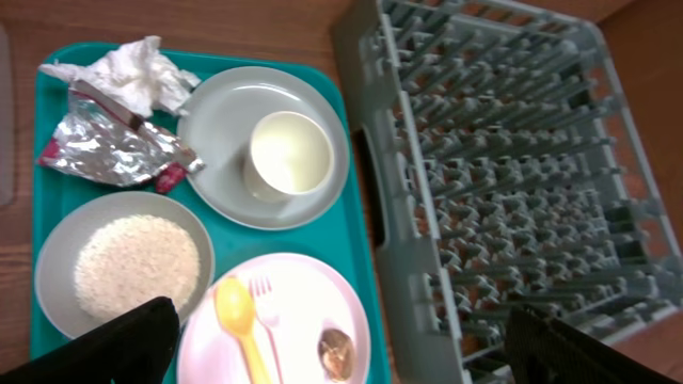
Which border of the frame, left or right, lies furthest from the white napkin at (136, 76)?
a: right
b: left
a
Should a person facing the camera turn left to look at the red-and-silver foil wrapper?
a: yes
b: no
b
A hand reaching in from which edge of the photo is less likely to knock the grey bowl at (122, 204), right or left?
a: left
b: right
b
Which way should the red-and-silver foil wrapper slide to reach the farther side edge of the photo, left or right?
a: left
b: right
b
